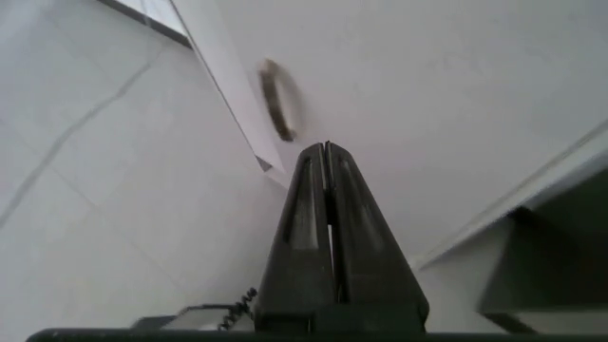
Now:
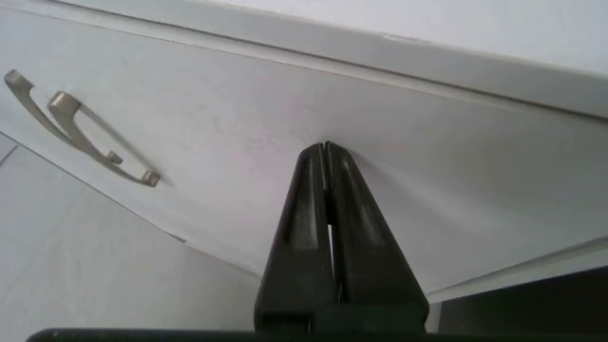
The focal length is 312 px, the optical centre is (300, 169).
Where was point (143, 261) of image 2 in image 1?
[229, 179]
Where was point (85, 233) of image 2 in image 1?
[186, 146]
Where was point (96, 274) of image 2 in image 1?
[190, 180]
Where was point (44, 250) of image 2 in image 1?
[153, 153]
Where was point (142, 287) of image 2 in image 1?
[225, 198]
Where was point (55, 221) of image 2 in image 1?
[164, 133]
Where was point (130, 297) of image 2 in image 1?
[214, 204]
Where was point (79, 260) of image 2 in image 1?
[179, 167]
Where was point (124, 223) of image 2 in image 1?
[218, 145]
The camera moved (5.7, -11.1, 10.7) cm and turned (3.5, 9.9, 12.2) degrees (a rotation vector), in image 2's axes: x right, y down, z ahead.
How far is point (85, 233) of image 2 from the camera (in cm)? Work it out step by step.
Same point in image 1: (186, 146)
Lens distortion: small
Without the rotation = (186, 146) rotated by (-3.5, -9.9, -12.2) degrees = (120, 197)
Parallax in y = 197 − 233 = -36 px
Pixels from centre = 197 − 169 = 28 px
Depth = (focal length × move down − pixels from centre × move ahead) ÷ parallax = (312 × (-11.1) − 28 × 10.7) ÷ (-36) = (-3463.2 − 299.6) ÷ (-36) = -3762.8 ÷ (-36) = 104.5 cm
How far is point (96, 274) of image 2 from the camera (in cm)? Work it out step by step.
Same point in image 1: (190, 180)
Lens distortion: small
Without the rotation = (190, 180) rotated by (-3.5, -9.9, -12.2) degrees = (132, 232)
Parallax in y = 232 − 274 = -42 px
Pixels from centre = 232 − 169 = 63 px
Depth = (focal length × move down − pixels from centre × move ahead) ÷ parallax = (312 × (-11.1) − 63 × 10.7) ÷ (-42) = (-3463.2 − 674.1) ÷ (-42) = -4137.3 ÷ (-42) = 98.5 cm
